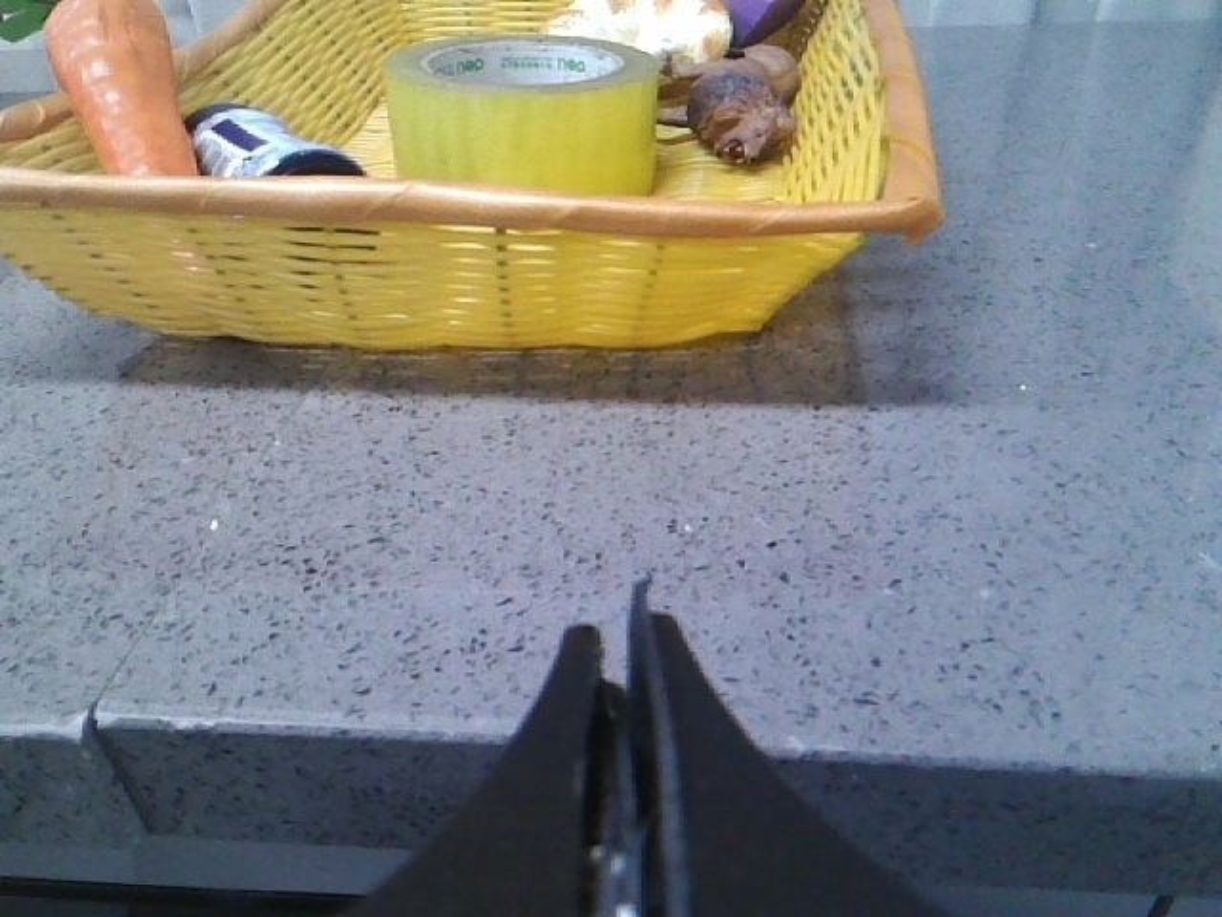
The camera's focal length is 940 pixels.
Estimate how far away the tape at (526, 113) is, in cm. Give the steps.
Physical size ~ 10.4 cm
Edge pixels: (388, 107), (655, 118)
Size in the image = sqrt((655 - 388)**2 + (118 - 107)**2) = 267 px
Distance = focal length * physical size / size in the image = 940 * 10.4 / 267 = 36.6 cm
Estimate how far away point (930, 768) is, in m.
0.17
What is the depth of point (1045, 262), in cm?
33.7
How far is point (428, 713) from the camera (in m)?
0.18
